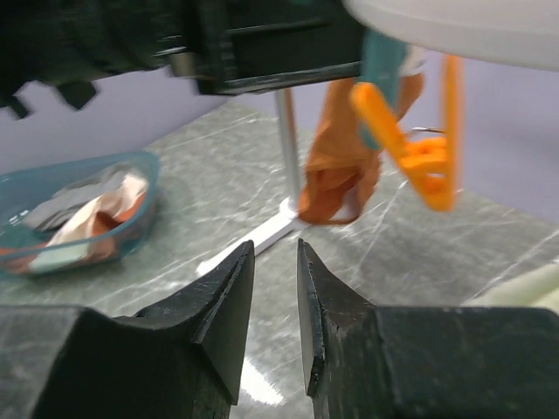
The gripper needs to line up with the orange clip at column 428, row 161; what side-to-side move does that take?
5.5 centimeters to the right.

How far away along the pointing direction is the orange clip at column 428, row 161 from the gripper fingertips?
About 0.9 centimeters.

